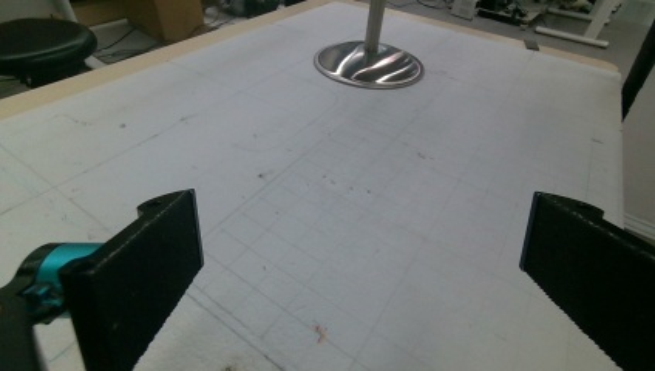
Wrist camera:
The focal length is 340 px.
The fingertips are 4 inches off the work surface.
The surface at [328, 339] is 0 inches above the work surface.
